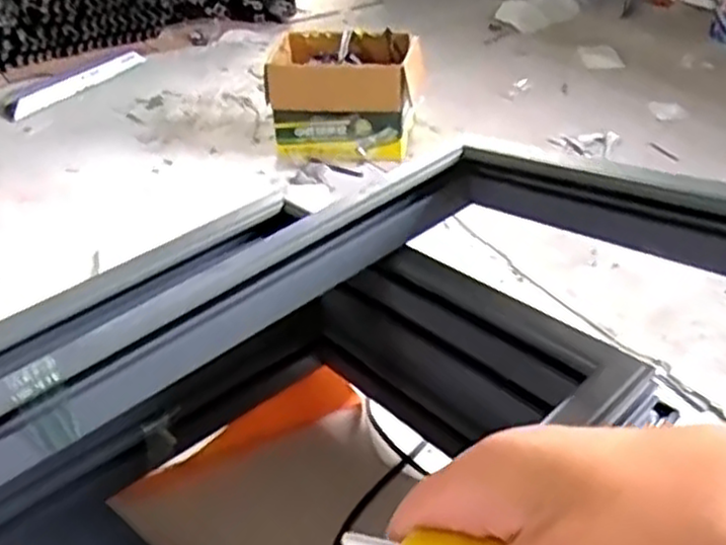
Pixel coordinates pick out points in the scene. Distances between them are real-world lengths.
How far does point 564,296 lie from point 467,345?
0.600 meters

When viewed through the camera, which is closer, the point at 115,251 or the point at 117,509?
the point at 117,509

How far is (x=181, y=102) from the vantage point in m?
2.192

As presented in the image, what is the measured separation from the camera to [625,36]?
258.2 centimetres

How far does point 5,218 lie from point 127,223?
266 mm

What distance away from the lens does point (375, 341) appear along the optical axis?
100.5 centimetres

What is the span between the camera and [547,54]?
2.459m

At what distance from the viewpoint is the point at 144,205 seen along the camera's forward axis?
170.1cm

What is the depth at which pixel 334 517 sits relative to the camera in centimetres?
101.1

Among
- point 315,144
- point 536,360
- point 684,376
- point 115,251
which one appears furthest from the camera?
point 315,144

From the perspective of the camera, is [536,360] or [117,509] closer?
[536,360]

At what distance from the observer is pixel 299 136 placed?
182.4 centimetres

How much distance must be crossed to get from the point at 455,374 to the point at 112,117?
1564 millimetres

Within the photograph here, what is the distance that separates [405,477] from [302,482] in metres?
0.142

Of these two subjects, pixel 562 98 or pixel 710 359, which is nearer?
pixel 710 359

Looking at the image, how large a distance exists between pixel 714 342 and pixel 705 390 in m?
0.132

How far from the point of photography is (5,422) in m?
0.635

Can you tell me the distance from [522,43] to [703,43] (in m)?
0.581

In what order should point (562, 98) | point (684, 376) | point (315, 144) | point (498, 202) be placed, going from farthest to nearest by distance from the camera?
point (562, 98), point (315, 144), point (684, 376), point (498, 202)

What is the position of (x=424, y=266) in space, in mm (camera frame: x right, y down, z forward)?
(69, -6, 843)

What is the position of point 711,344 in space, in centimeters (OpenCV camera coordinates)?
(58.4, 12.1, 126.9)

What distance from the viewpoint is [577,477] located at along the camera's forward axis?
0.194m

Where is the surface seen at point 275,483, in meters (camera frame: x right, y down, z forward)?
(-0.118, 0.286, 1.025)
